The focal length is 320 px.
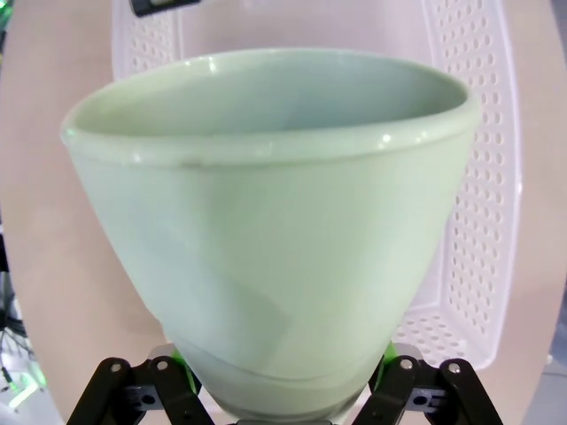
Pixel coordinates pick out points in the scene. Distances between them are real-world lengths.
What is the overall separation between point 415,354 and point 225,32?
0.24m

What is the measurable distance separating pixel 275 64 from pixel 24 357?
63.7cm

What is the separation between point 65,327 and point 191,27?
29.2 centimetres

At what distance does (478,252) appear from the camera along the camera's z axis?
192 mm

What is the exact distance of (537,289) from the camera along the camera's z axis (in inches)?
9.97

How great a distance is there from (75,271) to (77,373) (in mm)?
119

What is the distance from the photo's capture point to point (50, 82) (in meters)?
0.21

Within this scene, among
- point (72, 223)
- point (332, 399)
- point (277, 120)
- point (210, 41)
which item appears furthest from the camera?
point (72, 223)

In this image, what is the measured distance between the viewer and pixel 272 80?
104 millimetres

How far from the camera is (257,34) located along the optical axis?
210 mm

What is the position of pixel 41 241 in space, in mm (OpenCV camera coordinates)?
(-223, 15, 236)

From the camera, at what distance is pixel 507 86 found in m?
0.14

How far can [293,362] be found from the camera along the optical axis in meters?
0.07

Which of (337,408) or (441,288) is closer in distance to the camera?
(337,408)

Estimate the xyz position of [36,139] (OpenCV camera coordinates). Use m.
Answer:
(-0.221, -0.076, 0.219)

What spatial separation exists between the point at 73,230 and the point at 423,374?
27.2cm

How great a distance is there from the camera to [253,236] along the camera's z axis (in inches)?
1.78

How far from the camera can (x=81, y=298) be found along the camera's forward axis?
0.25 m

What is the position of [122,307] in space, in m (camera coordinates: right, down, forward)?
(-0.140, 0.071, 0.247)

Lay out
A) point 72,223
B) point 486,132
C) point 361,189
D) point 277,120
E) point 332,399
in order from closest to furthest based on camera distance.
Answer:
point 361,189, point 332,399, point 277,120, point 486,132, point 72,223

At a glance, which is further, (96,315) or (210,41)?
(96,315)

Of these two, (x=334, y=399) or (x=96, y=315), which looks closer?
(x=334, y=399)

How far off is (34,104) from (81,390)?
29.3 cm
